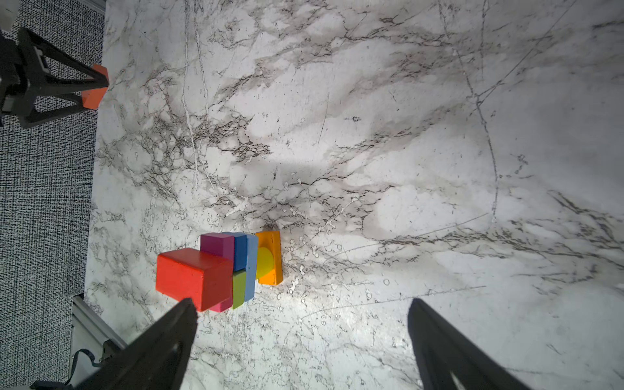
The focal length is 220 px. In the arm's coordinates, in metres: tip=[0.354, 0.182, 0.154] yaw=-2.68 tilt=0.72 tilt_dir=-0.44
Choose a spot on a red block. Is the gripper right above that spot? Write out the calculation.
Red block: pixel (193, 274)
Going straight down, the gripper lands at: (368, 251)
Gap right in the picture ≈ -0.101 m
Gap up in the picture ≈ -0.003 m
Picture right, in the arm's axes = (cos(yaw), sin(yaw)) = (cos(-2.68), sin(-2.68)) = (-0.895, -0.445)
Picture up, in the arm's axes = (-sin(yaw), cos(yaw)) = (0.445, -0.895)
Move = gap right × picture right + gap up × picture up = -0.101 × (-0.895, -0.445) + (-0.003) × (0.445, -0.895) = (0.089, 0.048) m
Target = tip + move = (0.354, 0.182) + (0.089, 0.048) = (0.443, 0.230) m
Distance to move = √(0.089² + 0.048²) = 0.101 m
Lined up (within 0.02 m)? 0.101 ≥ 0.02, so no
